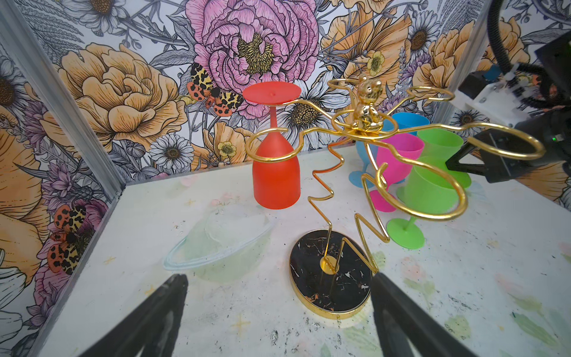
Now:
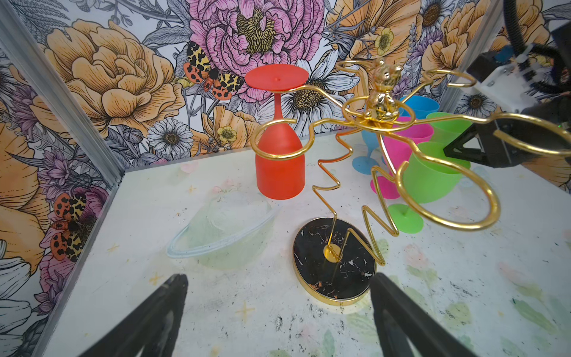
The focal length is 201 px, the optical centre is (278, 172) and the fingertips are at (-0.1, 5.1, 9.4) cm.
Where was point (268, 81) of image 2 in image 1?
[264, 96]
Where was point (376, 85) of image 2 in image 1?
[361, 98]
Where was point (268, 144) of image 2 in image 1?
[262, 152]
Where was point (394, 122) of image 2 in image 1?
[379, 132]
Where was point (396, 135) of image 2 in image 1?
[379, 142]
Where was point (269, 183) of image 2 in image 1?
[265, 193]
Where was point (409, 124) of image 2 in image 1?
[392, 133]
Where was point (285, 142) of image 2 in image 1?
[278, 150]
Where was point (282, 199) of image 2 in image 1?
[278, 209]
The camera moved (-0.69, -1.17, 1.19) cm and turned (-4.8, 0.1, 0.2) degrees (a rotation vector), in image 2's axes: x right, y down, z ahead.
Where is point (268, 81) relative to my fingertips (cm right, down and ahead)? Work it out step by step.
Same point in image 1: (264, 96)
Lens distortion: small
Corrected for the turn = (264, 96) rotated by (4.8, -0.1, -0.2) degrees = (263, 76)
Shift in x = 263 - 268 = -5 px, too small to triangulate
Depth: about 23.1 cm
Right of the camera: about -1.1 cm
Down from the camera: about -9.7 cm
Offset = (right, down, depth) - fingertips = (-1.1, -9.7, 23.1) - (-0.1, 5.1, 9.4) = (-1.0, -14.8, 13.7) cm
Between the fingers? no
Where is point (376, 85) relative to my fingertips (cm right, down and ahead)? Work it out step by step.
Same point in image 1: (361, 98)
Lens distortion: small
Corrected for the turn = (361, 98) rotated by (4.8, -0.1, -0.2) degrees = (363, 78)
Shift in x = 363 - 376 = -13 px
Pixels from centre = 363 - 278 = 85 px
Depth = (focal length * move right - pixels from centre * move ahead) / shift = (201 * (-0.69) - 85 * 1.19) / (-13) = (-138.69 - 101.15) / (-13) = -239.84 / (-13) = 18.4 cm
Right of the camera: about 9.1 cm
Down from the camera: about -7.5 cm
Offset = (right, down, depth) - fingertips = (9.1, -7.5, 18.4) - (-0.1, 5.1, 9.4) = (9.2, -12.6, 9.0) cm
Between the fingers? no
